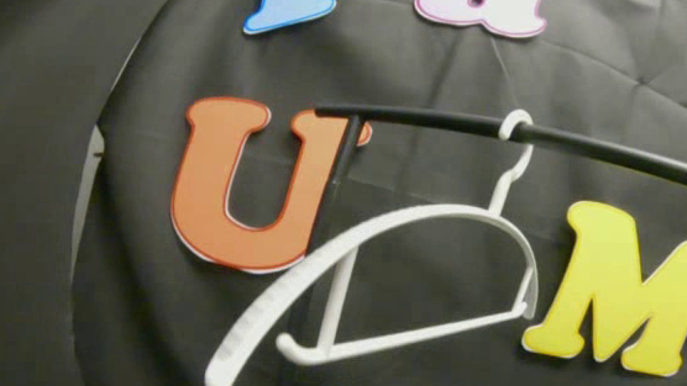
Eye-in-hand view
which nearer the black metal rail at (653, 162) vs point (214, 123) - The black metal rail at (653, 162).
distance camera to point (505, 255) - 0.518 m.
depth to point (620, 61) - 0.534 m.
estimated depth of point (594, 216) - 0.496 m.
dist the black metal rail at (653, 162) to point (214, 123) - 0.589 m.
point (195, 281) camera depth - 0.592 m.
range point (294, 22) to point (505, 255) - 0.554 m.
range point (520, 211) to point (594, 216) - 0.116 m.
